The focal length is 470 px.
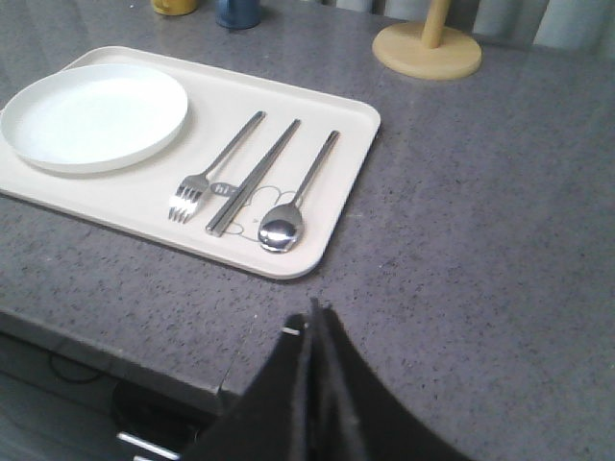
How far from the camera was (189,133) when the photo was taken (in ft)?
1.664

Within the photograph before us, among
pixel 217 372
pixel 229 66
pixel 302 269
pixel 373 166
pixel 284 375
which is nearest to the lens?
pixel 284 375

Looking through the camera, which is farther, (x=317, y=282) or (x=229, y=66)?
(x=229, y=66)

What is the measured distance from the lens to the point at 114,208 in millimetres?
426

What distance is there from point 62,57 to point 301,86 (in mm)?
309

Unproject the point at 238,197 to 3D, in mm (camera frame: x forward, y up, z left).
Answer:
(441, 21, 61)

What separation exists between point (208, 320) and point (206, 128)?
9.53 inches

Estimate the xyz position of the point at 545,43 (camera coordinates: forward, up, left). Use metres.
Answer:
(0.701, 0.258, -0.354)

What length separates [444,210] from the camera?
44.5cm

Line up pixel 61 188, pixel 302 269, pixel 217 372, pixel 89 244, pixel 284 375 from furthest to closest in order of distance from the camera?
pixel 61 188
pixel 89 244
pixel 302 269
pixel 217 372
pixel 284 375

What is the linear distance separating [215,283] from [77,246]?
123 millimetres

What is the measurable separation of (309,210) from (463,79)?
0.325m

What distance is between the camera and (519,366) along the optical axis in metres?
0.336

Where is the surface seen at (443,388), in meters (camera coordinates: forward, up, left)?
(0.322, -0.114, -0.094)

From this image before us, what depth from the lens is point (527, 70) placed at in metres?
0.644

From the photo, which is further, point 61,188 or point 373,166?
point 373,166

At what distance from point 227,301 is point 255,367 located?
0.197ft

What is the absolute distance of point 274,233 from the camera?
0.405 m

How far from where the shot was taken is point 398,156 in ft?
1.645

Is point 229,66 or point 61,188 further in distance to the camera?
point 229,66

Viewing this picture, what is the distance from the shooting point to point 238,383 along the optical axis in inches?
12.50

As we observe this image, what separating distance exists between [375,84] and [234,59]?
0.189 metres

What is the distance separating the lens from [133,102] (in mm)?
541
